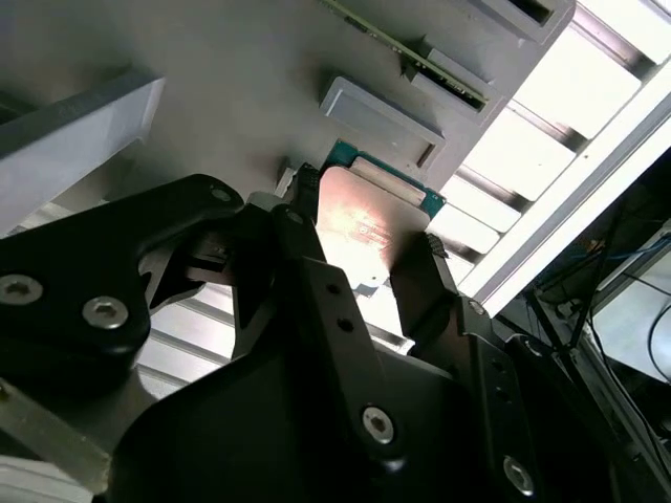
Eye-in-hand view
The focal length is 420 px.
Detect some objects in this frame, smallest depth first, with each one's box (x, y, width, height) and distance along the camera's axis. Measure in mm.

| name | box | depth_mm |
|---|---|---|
| gray metal bracket | [0, 71, 164, 165] | 121 |
| green circuit board | [322, 140, 124, 79] | 136 |
| green circuit board | [320, 0, 168, 111] | 167 |

